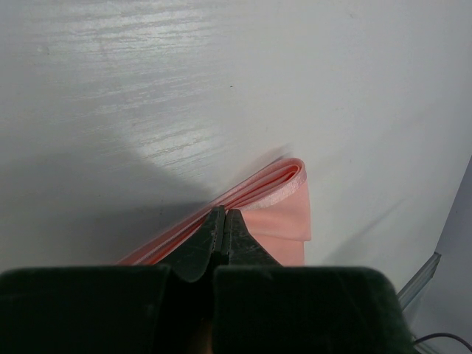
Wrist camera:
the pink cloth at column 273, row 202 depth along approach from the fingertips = 0.7 inches
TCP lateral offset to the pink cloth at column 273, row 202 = right: 1.1 inches
